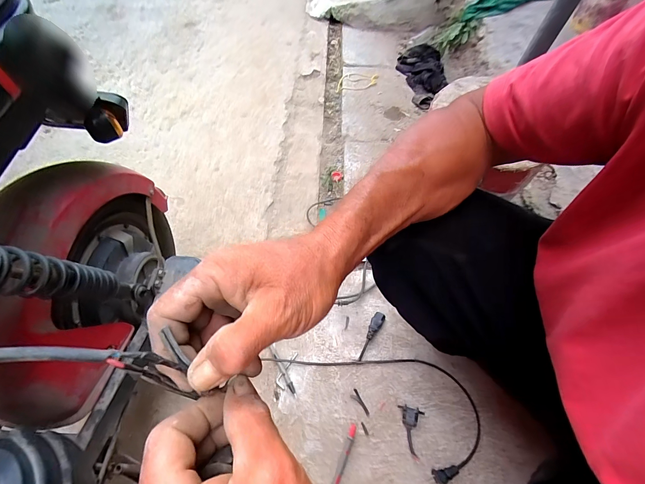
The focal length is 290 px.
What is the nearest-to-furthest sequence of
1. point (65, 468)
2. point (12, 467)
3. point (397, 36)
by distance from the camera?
point (12, 467)
point (65, 468)
point (397, 36)

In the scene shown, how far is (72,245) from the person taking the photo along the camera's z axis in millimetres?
368

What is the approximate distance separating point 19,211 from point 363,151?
961mm

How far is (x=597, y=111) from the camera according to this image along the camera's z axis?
204 mm

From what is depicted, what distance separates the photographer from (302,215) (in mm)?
921

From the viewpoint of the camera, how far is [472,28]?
4.597ft

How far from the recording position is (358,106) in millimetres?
1261

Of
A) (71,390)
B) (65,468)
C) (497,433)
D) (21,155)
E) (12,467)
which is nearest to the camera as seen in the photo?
(12,467)

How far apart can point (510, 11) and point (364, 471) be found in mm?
1857

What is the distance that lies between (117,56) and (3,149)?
4.904 ft

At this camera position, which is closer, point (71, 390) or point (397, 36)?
point (71, 390)

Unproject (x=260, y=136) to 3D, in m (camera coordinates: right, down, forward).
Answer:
(-0.228, -0.385, 1.080)

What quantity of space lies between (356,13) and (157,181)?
1.52 metres

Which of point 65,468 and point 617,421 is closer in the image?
point 617,421

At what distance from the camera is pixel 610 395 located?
0.676 ft

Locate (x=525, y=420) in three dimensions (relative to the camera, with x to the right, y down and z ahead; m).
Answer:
(0.358, 0.314, 0.520)

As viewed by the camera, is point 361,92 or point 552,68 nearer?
point 552,68

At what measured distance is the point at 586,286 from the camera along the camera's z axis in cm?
23.2

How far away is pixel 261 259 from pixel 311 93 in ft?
4.28

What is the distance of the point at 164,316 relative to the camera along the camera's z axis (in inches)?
6.48

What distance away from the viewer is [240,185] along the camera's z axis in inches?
37.72

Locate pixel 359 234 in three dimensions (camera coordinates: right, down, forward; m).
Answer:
(0.027, -0.006, 0.214)

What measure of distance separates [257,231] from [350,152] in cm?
46.9
